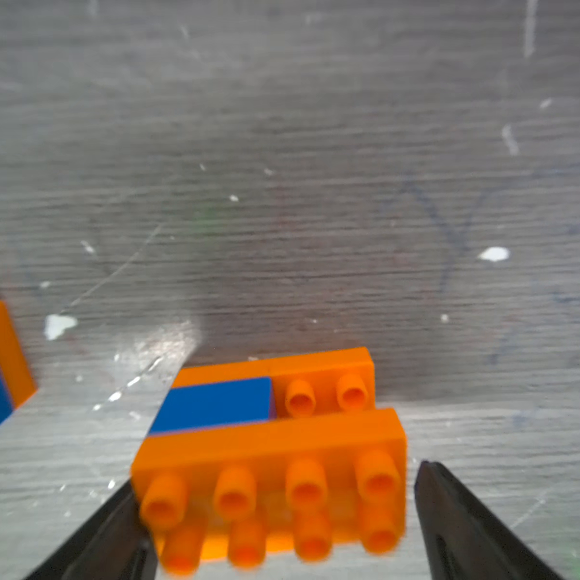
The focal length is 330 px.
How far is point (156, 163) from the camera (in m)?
0.086
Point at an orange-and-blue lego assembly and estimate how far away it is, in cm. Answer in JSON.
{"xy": [295, 482], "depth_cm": 7.0}
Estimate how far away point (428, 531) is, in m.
0.088
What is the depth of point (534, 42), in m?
0.078
